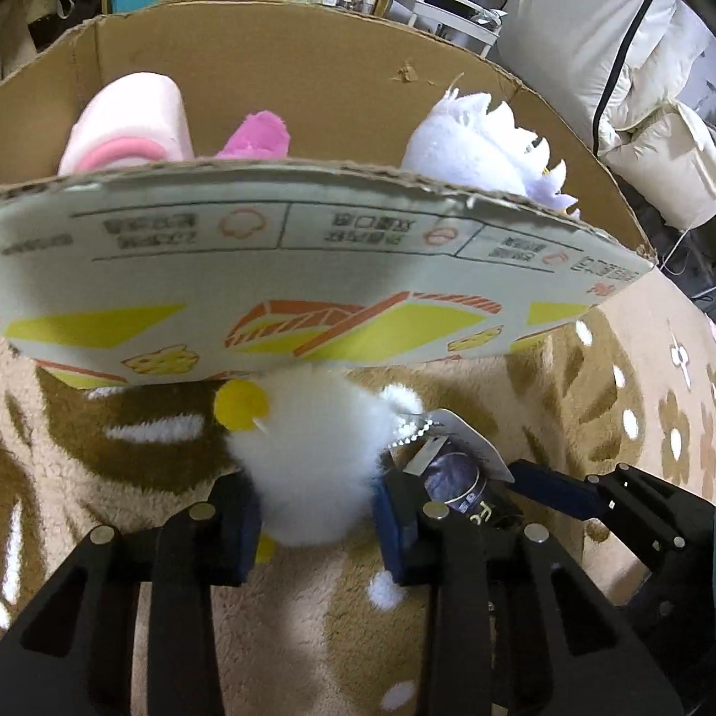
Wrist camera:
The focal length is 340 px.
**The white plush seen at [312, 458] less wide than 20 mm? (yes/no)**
no

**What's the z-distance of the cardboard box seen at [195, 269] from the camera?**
63 mm

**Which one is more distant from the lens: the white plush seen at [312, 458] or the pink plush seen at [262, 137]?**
the pink plush

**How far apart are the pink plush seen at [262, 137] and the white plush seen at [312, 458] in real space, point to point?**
142 mm

